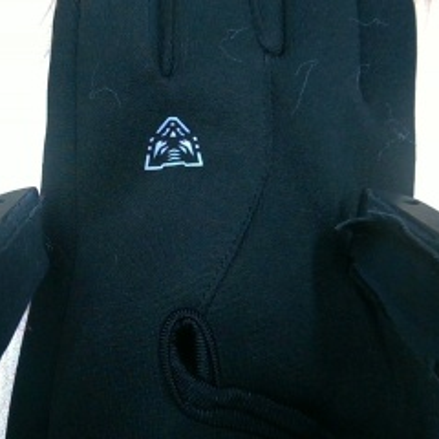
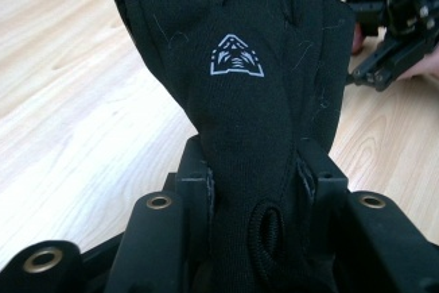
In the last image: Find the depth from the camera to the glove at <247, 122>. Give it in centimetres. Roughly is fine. 9 cm.
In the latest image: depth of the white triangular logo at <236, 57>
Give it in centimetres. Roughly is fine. 9 cm.
